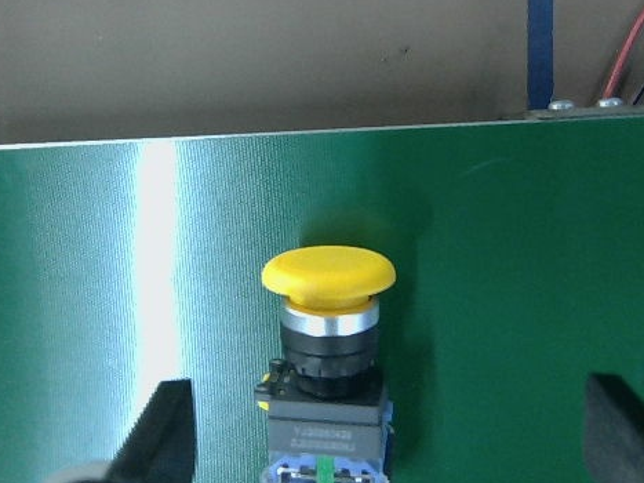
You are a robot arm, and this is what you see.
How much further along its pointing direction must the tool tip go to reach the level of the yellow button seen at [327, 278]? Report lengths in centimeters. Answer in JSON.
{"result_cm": 2.7}
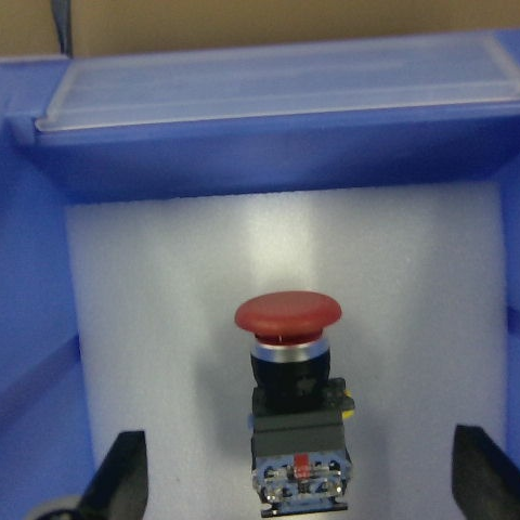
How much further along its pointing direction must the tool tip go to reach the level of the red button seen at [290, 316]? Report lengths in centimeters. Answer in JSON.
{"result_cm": 2.4}
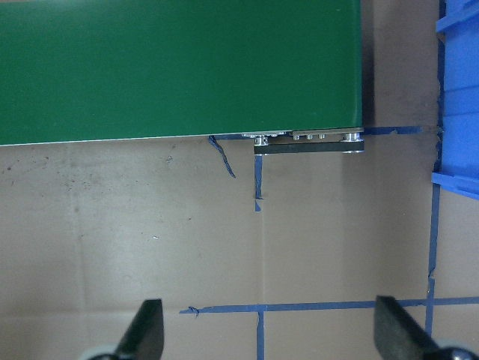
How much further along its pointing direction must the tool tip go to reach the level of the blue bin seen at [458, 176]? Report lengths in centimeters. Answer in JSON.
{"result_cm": 24.6}
